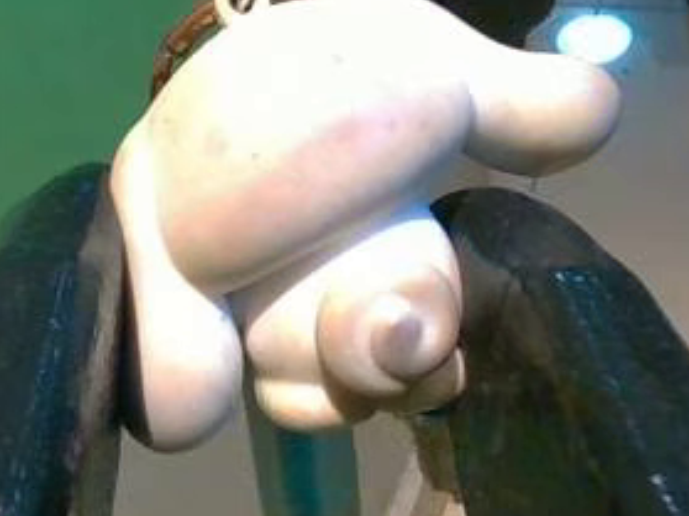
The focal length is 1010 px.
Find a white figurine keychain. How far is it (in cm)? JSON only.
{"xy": [295, 146], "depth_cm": 8.2}
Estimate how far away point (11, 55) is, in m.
0.425
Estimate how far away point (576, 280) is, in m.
0.076
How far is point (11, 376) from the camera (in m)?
0.066
